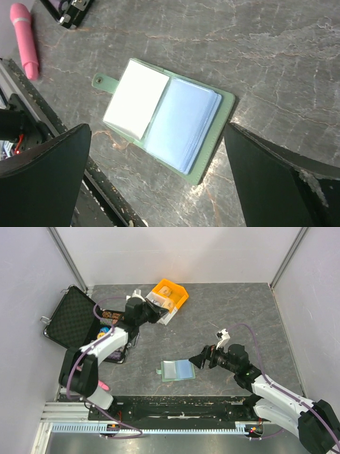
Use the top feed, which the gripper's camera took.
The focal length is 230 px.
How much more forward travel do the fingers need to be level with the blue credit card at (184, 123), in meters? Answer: 0.063 m more.
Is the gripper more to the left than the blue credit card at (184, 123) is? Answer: yep
